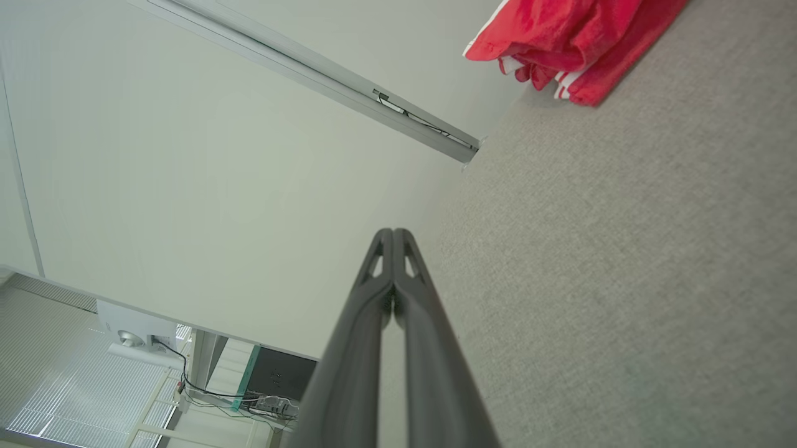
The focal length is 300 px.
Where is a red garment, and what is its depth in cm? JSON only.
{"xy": [551, 39], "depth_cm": 19.7}
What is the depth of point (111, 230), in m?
0.825
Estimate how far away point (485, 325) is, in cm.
23.8
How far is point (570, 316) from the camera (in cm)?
17.5
